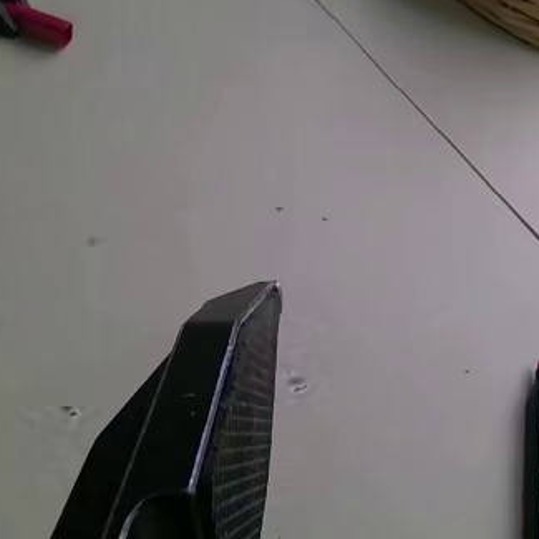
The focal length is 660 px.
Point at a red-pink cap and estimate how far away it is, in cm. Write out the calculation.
Pixel: (47, 29)
Edge pixels: (9, 14), (70, 38)
Apparent size = √((70 - 9)² + (38 - 14)²) = 66 px
Physical size ≈ 3.0 cm
Depth = focal length × physical size / apparent size = 660 × 3.0 / 66 = 30.0 cm
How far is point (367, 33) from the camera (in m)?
0.429
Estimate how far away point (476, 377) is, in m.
0.279
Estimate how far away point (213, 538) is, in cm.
6.3
